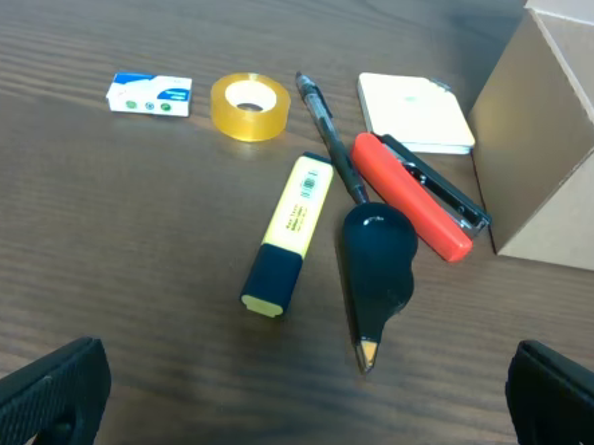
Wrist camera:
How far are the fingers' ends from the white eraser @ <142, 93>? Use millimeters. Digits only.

252

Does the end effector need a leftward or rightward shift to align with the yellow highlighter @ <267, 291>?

left

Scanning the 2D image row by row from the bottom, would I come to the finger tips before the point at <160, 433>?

Nope

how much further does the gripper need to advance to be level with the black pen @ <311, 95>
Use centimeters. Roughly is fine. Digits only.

27

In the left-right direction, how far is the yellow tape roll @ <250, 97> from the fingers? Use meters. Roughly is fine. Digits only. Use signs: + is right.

-0.04

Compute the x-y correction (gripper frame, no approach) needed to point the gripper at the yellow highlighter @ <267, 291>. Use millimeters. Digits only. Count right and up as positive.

[-18, -60]

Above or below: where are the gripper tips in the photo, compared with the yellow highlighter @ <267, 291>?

Below

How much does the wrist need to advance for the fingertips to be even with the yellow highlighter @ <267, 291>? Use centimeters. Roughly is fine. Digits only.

11

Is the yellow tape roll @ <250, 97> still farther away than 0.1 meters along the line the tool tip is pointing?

Yep

